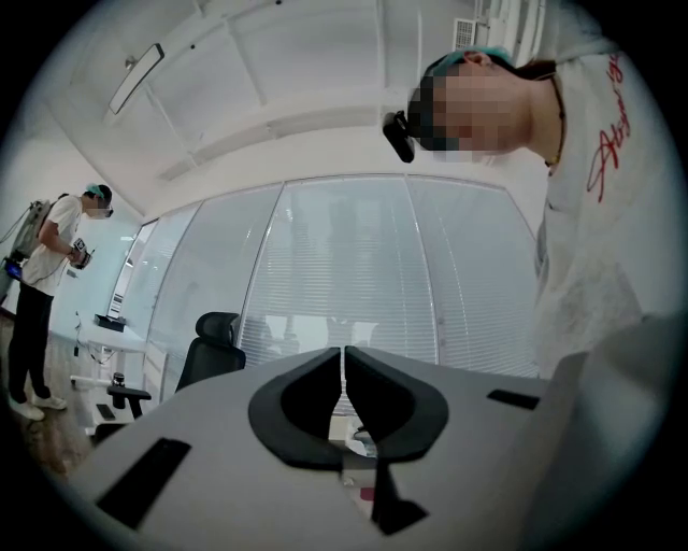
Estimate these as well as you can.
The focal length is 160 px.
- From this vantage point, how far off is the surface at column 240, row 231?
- Approx. 1.162 meters
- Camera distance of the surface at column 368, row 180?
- Approx. 1.257 meters
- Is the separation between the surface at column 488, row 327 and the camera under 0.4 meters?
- No
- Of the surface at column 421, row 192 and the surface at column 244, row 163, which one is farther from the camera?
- The surface at column 244, row 163
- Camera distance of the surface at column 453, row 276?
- Approx. 0.857 meters
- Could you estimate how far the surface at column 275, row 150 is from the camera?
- Approx. 1.682 meters
